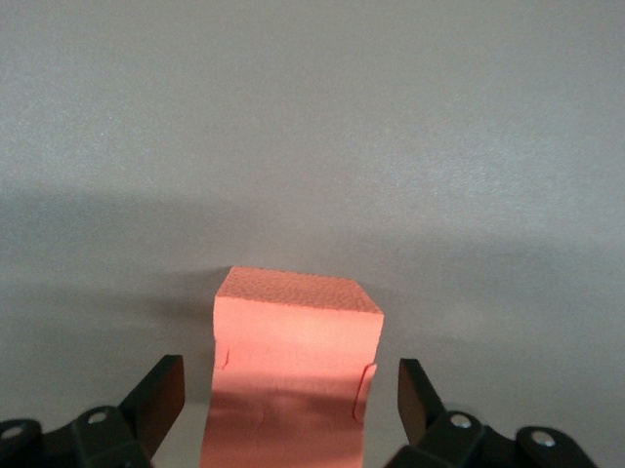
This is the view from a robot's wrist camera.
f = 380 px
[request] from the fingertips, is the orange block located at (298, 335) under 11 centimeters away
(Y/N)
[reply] Y
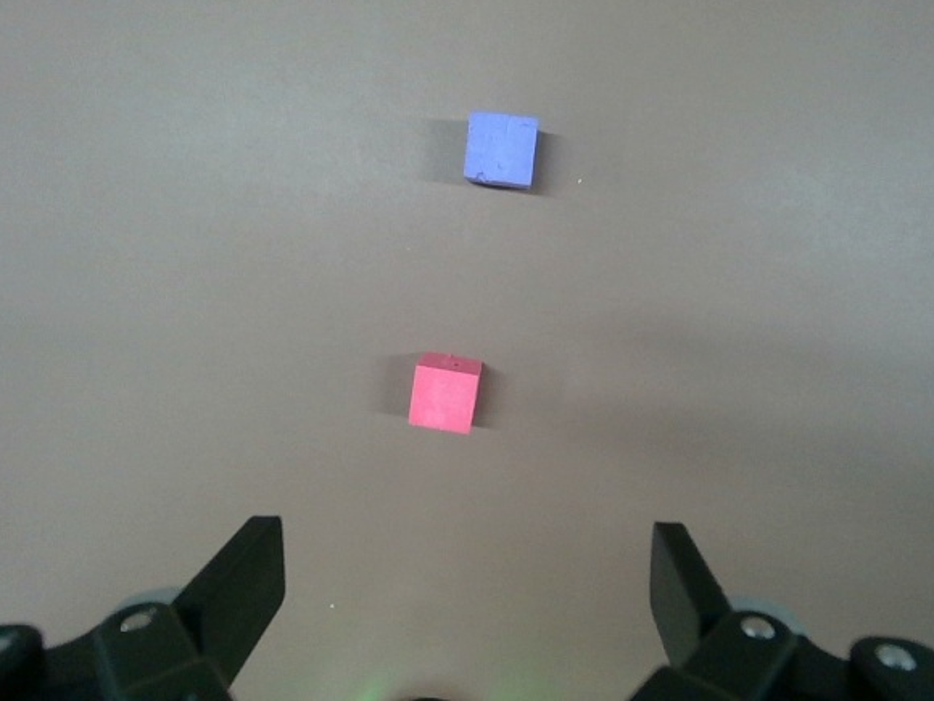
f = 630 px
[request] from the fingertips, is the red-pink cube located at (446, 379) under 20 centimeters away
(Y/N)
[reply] N
